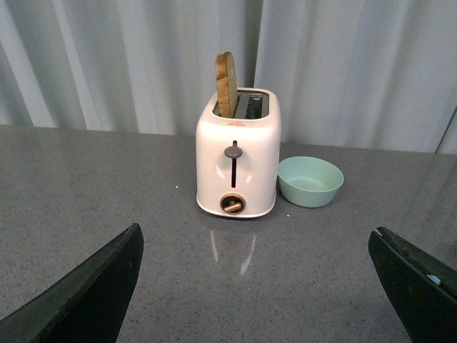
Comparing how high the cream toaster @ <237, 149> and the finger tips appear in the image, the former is higher.
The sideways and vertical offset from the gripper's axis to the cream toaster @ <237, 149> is 3 millimeters right and 86 millimeters down.
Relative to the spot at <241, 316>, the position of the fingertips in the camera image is higher.
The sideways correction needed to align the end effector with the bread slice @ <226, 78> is 11 millimeters left.
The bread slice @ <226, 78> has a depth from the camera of 411 millimeters.
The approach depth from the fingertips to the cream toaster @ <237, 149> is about 257 millimeters.
